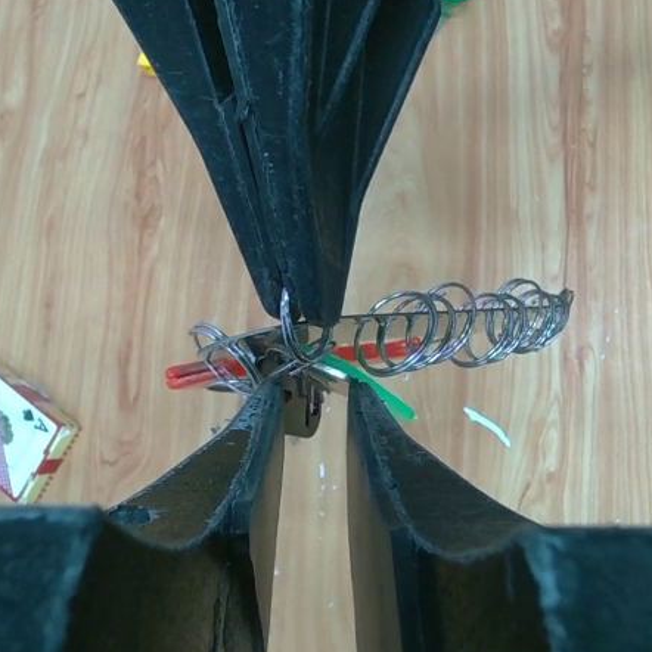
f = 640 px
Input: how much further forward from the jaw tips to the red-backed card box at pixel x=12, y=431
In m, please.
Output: 0.143 m
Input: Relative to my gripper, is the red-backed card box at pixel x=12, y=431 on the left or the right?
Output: left
